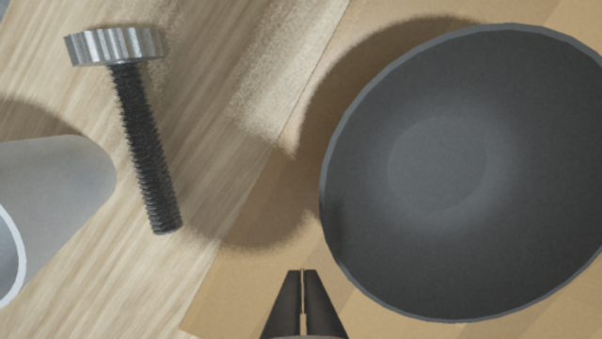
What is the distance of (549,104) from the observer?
188mm

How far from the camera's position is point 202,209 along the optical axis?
9.32 inches

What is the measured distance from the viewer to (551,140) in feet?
0.651

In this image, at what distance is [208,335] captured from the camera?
0.882ft

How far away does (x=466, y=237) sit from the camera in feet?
0.749

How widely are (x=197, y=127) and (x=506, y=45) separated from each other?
18.4 centimetres

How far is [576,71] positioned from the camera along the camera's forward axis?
164mm

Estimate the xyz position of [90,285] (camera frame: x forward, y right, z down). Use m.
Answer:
(0.256, -0.165, 0.091)

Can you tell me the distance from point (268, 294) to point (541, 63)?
9.11 inches

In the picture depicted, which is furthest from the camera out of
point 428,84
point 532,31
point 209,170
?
point 209,170

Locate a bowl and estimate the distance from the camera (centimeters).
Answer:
(470, 175), 22.4 centimeters

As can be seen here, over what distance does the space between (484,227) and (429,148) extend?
68 millimetres

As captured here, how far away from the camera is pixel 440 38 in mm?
148

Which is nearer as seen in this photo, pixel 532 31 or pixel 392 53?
pixel 532 31

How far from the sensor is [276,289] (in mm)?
256

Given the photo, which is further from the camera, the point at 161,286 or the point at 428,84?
the point at 161,286

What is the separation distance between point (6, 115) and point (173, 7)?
0.135m

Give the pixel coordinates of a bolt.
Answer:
(133, 111)

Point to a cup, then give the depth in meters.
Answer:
(46, 201), 0.155 meters

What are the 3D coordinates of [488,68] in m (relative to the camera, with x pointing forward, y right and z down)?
(0.184, 0.105, -0.057)
